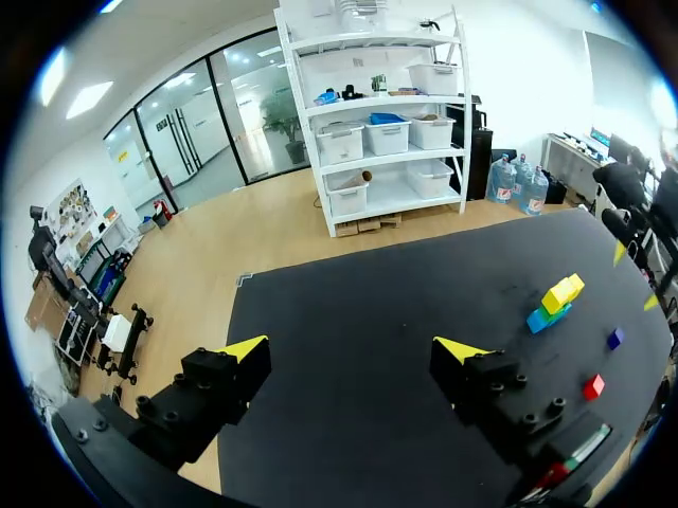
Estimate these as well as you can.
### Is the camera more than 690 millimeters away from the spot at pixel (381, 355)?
nope

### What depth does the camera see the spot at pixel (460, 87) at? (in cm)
108.9 centimeters

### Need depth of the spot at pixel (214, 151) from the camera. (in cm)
253.4 centimeters

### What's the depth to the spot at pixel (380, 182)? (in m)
1.924 meters

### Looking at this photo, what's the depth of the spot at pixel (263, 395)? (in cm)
27.6 centimeters

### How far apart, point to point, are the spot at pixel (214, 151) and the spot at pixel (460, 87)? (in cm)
311.8 centimeters

